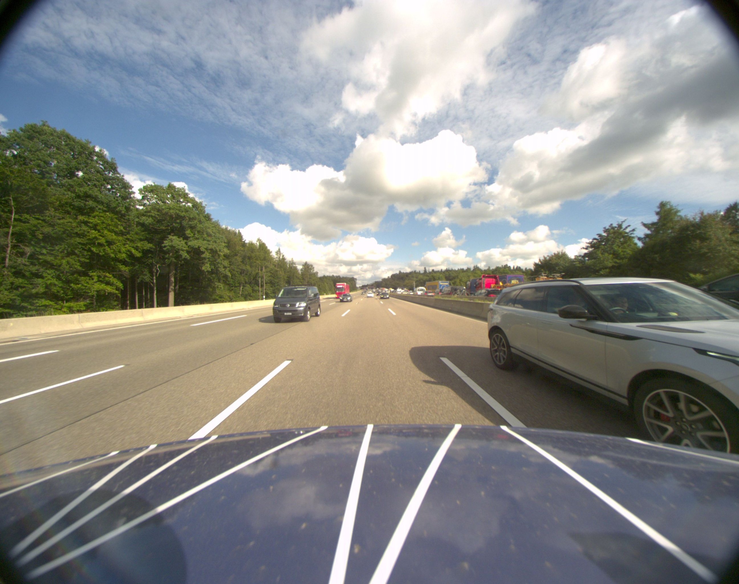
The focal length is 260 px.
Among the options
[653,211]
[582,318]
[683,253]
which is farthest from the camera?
[653,211]

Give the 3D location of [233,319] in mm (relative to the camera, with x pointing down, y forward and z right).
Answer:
(1681, 18002, -9569)

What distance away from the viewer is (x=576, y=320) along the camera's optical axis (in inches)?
167

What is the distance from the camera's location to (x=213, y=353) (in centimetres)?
767

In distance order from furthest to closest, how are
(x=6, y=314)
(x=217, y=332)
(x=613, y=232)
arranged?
(x=613, y=232) > (x=6, y=314) > (x=217, y=332)

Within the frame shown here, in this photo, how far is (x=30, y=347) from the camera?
9.34 m

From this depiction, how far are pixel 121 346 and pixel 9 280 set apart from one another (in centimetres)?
3355

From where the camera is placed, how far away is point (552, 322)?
4.18m

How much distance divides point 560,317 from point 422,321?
939 cm

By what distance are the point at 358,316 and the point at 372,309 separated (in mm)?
6416

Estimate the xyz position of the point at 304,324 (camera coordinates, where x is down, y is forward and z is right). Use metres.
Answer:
(1.60, 13.79, -3.53)

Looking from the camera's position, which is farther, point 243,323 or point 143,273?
point 143,273

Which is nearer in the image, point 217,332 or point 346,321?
point 217,332

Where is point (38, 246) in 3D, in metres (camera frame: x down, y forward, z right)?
(-5.44, 29.21, -37.38)

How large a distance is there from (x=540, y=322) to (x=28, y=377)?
10509mm

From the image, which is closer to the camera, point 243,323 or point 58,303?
point 243,323

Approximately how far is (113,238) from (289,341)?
40.2 m

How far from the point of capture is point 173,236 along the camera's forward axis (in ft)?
153

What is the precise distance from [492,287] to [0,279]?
182 feet

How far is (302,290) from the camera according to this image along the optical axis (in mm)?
15005

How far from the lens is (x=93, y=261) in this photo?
38316 mm

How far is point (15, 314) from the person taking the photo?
2741 cm

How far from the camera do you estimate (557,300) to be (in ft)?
17.9
